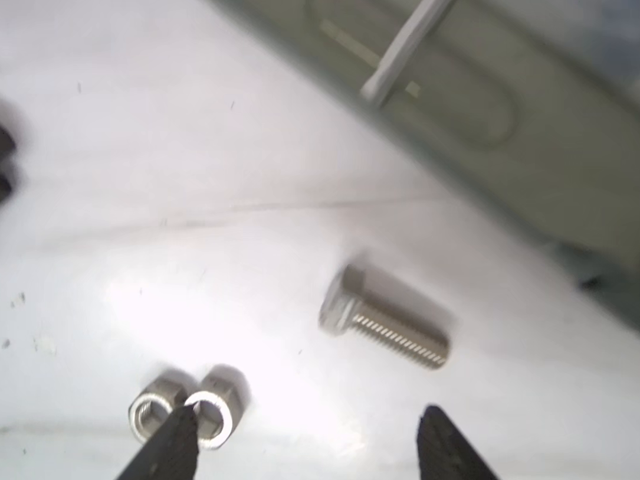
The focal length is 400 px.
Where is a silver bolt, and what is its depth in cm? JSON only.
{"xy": [351, 311], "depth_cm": 15.3}
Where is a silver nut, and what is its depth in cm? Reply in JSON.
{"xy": [163, 394], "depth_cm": 18.2}
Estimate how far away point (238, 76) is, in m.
0.177
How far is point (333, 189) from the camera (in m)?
0.172
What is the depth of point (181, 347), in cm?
18.6
